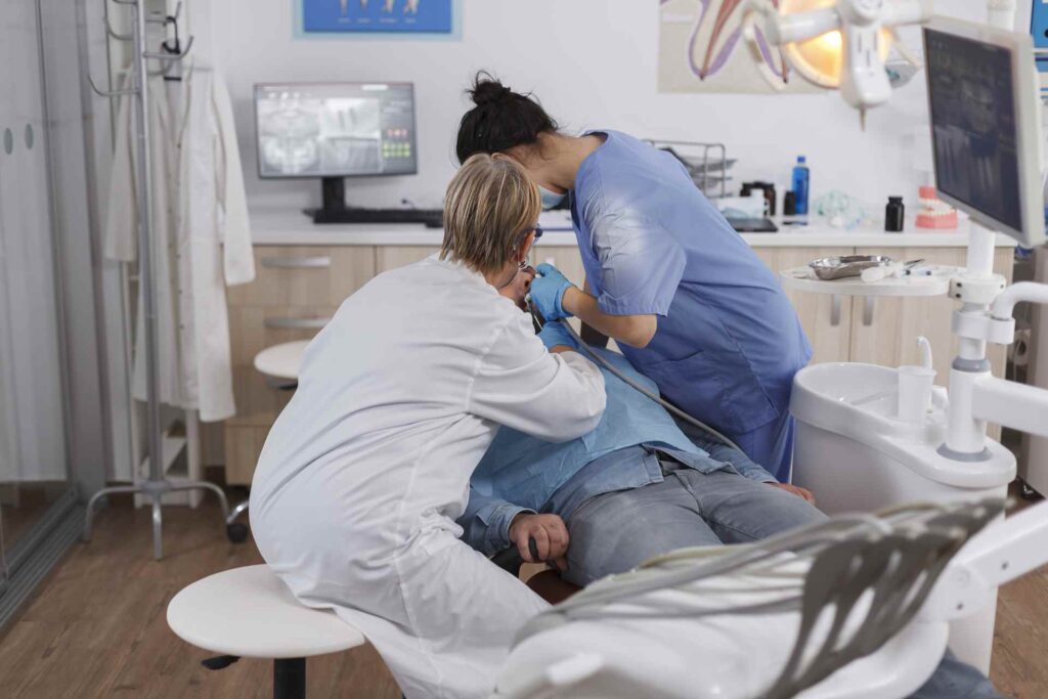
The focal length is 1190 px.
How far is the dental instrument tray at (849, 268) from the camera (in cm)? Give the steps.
Edges: (811, 269), (890, 260)
Physical size ≈ 14.0 cm
Size in pixels = √((890 - 811)² + (269 - 260)²) = 80 px
Distance from the camera = focal length × physical size / size in pixels = 1190 × 14.0 / 80 = 208.2 cm
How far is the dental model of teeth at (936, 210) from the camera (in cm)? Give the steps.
Edges: (932, 186), (932, 230)
Physical size ≈ 13.6 cm
Size in pixels = 230 - 186 = 44 px
Distance from the camera = focal length × physical size / size in pixels = 1190 × 13.6 / 44 = 367.8 cm
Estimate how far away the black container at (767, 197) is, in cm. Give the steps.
Edges: (741, 184), (776, 209)
Physical size ≈ 14.0 cm
Size in pixels = √((776 - 741)² + (209 - 184)²) = 43 px
Distance from the camera = focal length × physical size / size in pixels = 1190 × 14.0 / 43 = 387.4 cm
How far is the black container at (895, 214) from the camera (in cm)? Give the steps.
Edges: (896, 195), (893, 232)
Physical size ≈ 11.5 cm
Size in pixels = √((896 - 893)² + (232 - 195)²) = 37 px
Distance from the camera = focal length × physical size / size in pixels = 1190 × 11.5 / 37 = 369.9 cm
